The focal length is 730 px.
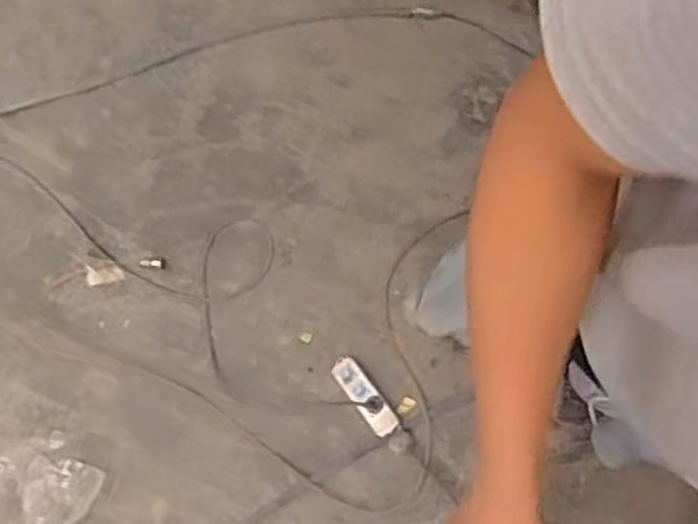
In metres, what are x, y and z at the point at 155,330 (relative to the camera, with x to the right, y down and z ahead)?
(-0.404, 0.144, 1.526)

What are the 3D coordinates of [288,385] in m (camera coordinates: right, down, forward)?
(-0.124, 0.251, 1.487)

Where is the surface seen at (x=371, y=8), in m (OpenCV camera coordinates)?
(0.050, -0.566, 1.630)

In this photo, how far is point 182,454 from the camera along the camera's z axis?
1476 millimetres

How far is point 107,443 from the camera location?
1491mm

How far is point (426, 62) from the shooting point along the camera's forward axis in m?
1.601

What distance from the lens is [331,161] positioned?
1.573 meters

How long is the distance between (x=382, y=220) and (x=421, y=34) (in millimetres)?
429

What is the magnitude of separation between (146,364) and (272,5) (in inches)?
33.00

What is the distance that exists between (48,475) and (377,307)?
0.750 m

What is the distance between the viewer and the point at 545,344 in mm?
428

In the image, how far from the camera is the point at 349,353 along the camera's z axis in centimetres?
148.6

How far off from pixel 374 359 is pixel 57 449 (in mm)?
675

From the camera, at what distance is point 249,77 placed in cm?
163.0

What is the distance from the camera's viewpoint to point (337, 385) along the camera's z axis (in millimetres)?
1460

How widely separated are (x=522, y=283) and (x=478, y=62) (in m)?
1.277

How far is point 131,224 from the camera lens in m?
1.567

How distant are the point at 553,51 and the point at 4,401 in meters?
1.513
